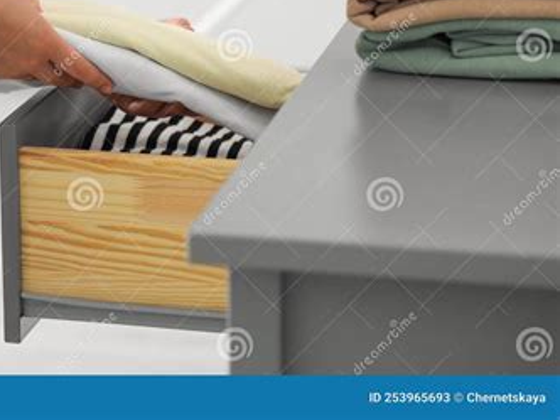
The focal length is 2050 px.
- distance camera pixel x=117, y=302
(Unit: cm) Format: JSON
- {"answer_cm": 186.4}
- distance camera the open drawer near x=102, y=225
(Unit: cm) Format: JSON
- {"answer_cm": 185.4}
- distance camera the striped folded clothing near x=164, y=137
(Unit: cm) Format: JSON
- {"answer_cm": 196.8}
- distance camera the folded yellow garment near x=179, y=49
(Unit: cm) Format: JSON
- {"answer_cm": 191.4}
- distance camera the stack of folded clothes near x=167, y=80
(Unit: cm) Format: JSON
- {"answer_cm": 190.9}
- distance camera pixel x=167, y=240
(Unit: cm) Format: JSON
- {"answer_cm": 184.6}
